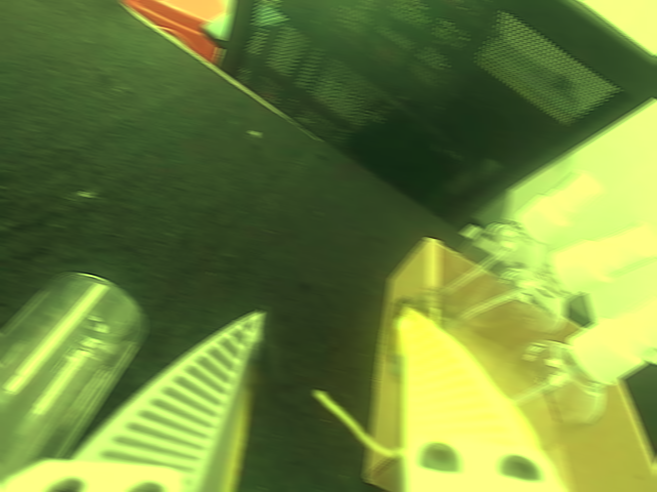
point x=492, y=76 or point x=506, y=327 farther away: Point x=492, y=76.
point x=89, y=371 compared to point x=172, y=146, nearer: Point x=89, y=371.
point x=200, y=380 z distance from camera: 99 millimetres.
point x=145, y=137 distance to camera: 301 millimetres.
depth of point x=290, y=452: 212 millimetres.
